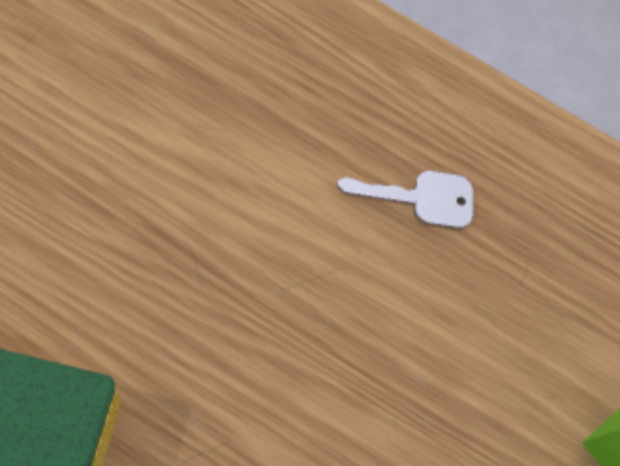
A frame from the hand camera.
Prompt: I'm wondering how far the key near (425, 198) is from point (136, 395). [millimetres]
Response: They're about 131 mm apart.

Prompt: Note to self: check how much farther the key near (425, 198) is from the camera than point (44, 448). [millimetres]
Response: I'd say 86 mm.

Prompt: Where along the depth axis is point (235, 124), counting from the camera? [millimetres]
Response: I'd estimate 297 mm.

